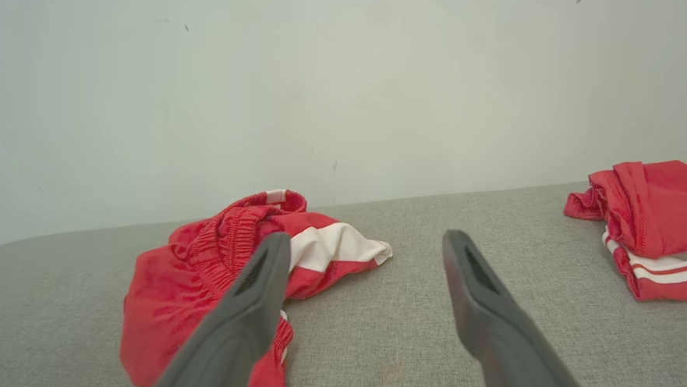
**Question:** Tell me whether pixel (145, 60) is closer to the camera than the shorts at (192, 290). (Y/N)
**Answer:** N

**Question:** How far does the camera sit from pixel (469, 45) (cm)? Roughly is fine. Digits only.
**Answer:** 56

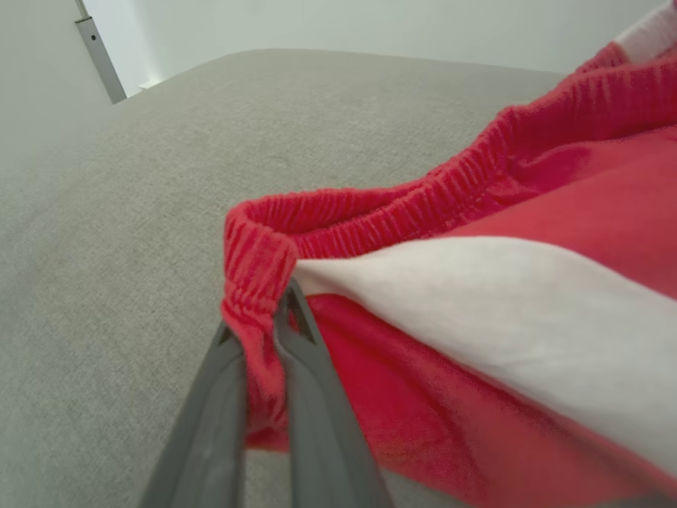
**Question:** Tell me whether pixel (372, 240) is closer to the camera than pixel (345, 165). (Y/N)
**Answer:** Y

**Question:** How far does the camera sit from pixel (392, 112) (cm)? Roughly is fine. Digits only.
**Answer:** 27

